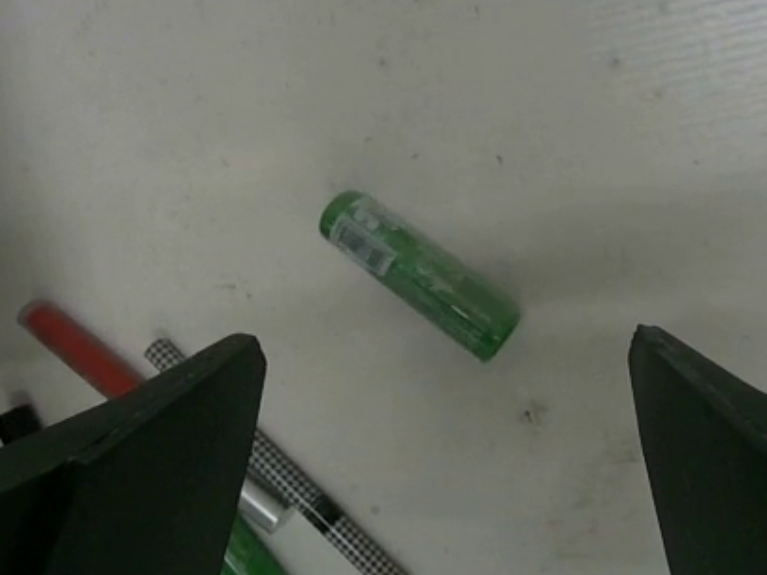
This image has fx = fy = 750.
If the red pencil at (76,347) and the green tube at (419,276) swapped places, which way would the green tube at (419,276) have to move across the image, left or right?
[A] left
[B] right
A
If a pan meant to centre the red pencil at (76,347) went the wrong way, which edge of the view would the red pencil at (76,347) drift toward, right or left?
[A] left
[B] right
A
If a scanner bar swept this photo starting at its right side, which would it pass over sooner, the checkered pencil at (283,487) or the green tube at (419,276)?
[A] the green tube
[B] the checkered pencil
A
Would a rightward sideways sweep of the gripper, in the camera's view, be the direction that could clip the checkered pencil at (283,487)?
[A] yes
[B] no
B
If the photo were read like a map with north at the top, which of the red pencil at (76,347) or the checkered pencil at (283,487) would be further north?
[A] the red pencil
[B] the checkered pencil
A
